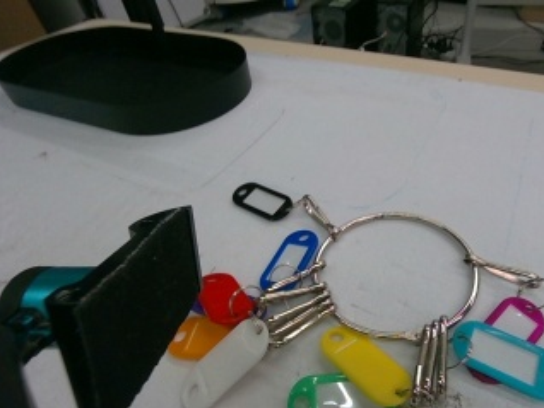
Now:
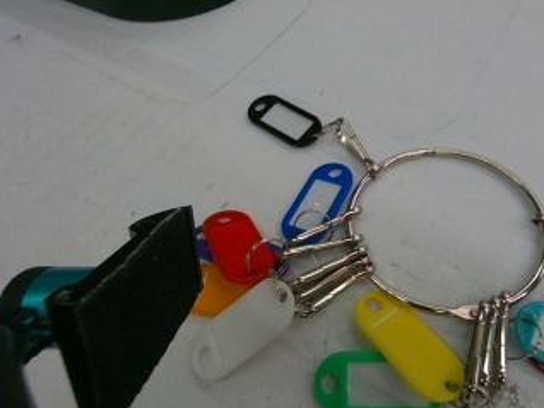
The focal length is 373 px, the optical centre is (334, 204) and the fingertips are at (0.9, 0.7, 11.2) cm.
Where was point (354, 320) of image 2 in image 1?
[321, 349]
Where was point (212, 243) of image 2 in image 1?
[202, 298]
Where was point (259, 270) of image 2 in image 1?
[240, 313]
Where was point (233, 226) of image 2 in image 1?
[220, 284]
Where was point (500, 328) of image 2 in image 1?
[440, 345]
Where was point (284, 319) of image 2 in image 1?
[260, 348]
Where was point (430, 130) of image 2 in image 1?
[380, 200]
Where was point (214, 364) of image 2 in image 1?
[202, 396]
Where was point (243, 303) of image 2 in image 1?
[226, 341]
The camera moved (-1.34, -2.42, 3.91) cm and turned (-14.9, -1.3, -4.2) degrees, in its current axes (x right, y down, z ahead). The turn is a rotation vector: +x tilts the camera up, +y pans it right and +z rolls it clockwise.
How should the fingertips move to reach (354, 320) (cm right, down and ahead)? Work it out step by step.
In image 1: (321, 349)
Lens distortion: small
Corrected for the turn = (321, 349) rotated by (14.9, 1.3, 4.2) degrees = (324, 245)
Parallax in y = 245 - 320 = -75 px
Pixels from centre = 245 - 204 = 41 px
Depth = (focal length * move down - pixels from centre * move ahead) / parallax = (373 * (-2.42) - 41 * 3.91) / (-75) = (-902.66 - 160.31) / (-75) = -1062.97 / (-75) = 14.2 cm
Right of the camera = (x - centre x) * depth / focal length = (354 - 334) * 14.2 / 373 = 0.8 cm
Down from the camera = (y - centre y) * depth / focal length = (320 - 204) * 14.2 / 373 = 4.4 cm
From the fingertips = (right, down, depth) - fingertips = (0.8, 4.4, 14.2) - (0.9, 0.7, 11.2) = (-0.1, 3.7, 3.0) cm
Is that point where the fingertips would close? no
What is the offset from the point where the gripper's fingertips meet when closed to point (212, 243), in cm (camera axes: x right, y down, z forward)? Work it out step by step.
In image 1: (202, 298)
Lens distortion: small
Corrected for the turn = (202, 298) rotated by (14.9, 1.3, 4.2) degrees = (212, 190)
Parallax in y = 190 - 243 = -53 px
Pixels from centre = 190 - 204 = -14 px
Depth = (focal length * move down - pixels from centre * move ahead) / parallax = (373 * (-2.42) - (-14) * 3.91) / (-53) = (-902.66 - (-54.74)) / (-53) = -847.92 / (-53) = 16.0 cm
Right of the camera = (x - centre x) * depth / focal length = (212 - 334) * 16.0 / 373 = -5.2 cm
Down from the camera = (y - centre y) * depth / focal length = (243 - 204) * 16.0 / 373 = 1.7 cm
From the fingertips = (right, down, depth) - fingertips = (-5.2, 1.7, 16.0) - (0.9, 0.7, 11.2) = (-6.1, 1.0, 4.8) cm
Is that point where the fingertips would close? no
